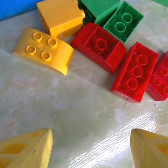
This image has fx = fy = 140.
Prompt: the 3d offset from hand to the loose legos seen at 135,71 in hand frame
(a) right: 0.05 meters, up: 0.01 meters and forward: 0.08 meters (b) left: 0.05 meters, up: 0.01 meters and forward: 0.08 meters
Response: (a) right: 0.05 meters, up: 0.01 meters and forward: 0.08 meters

